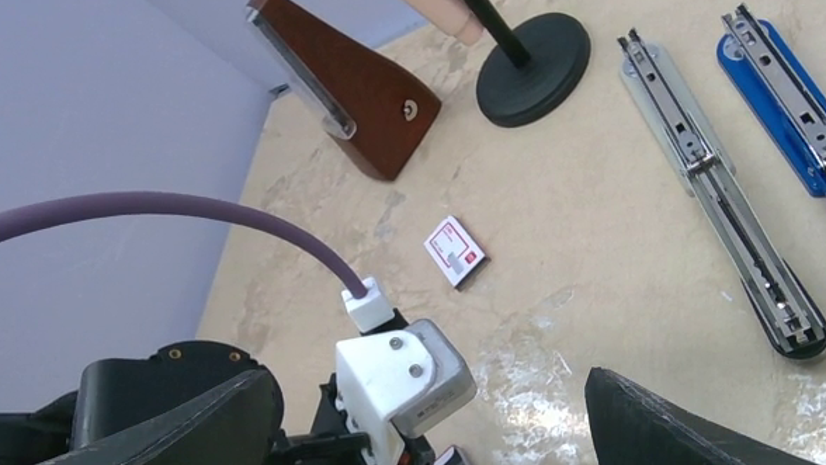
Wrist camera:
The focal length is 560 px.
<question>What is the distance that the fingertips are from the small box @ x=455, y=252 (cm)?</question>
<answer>35.0 cm</answer>
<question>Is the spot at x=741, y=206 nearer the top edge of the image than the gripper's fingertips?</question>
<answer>yes</answer>
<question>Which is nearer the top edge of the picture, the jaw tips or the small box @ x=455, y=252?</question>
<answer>the small box @ x=455, y=252</answer>
